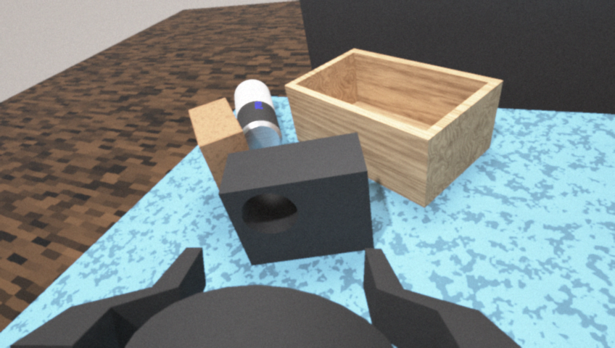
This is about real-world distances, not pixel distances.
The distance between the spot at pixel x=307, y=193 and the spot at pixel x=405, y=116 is 9.2 inches.
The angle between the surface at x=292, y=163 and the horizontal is 0 degrees.
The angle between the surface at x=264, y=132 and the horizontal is 90 degrees.
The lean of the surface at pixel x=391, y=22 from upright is 0 degrees.
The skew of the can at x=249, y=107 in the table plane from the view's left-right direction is 78 degrees.
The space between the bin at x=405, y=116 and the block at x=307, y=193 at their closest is 1.4 inches.
